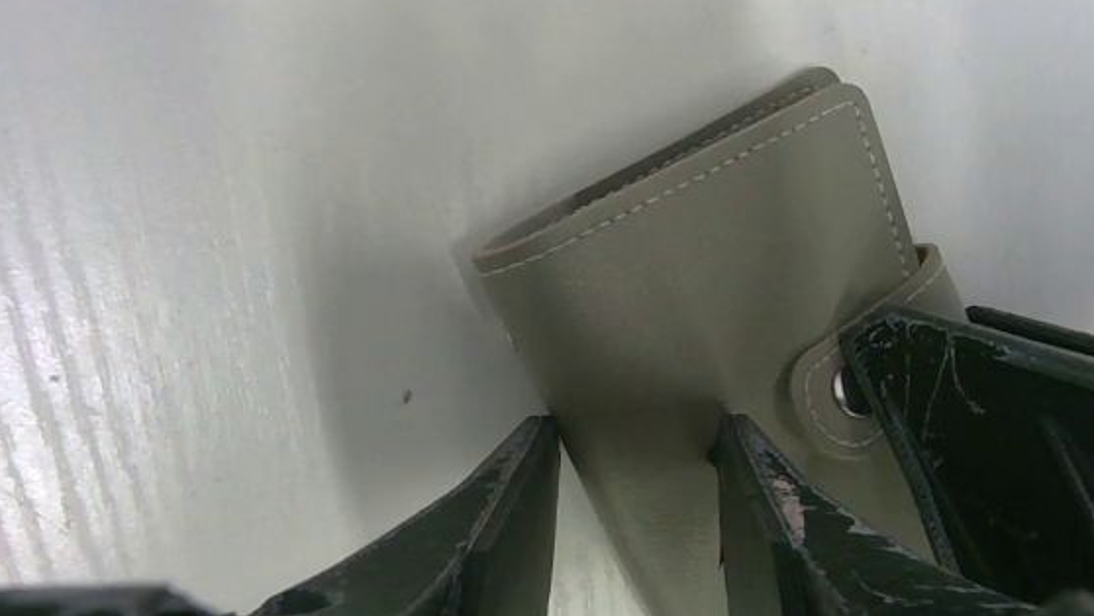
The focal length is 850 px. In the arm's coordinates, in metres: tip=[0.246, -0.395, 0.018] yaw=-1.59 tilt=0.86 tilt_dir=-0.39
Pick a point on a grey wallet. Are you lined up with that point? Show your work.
Grey wallet: at (679, 287)
Going straight down, the gripper lands at: (637, 434)
Offset right in the image ≈ 0.005 m
Offset up in the image ≈ 0.026 m
Image right, in the arm's axes = (cos(yaw), sin(yaw)) = (cos(-1.59), sin(-1.59)) = (-0.019, -1.000)
Image up, in the arm's axes = (-sin(yaw), cos(yaw)) = (1.000, -0.019)
Move = offset right × image right + offset up × image up = 0.005 × (-0.019, -1.000) + 0.026 × (1.000, -0.019) = (0.026, -0.005) m
Target = tip + move = (0.246, -0.395) + (0.026, -0.005) = (0.272, -0.400) m
Distance to move = √(0.026² + (-0.005)²) = 0.026 m
Lined up (within 0.02 m)? 0.026 ≥ 0.02, so no
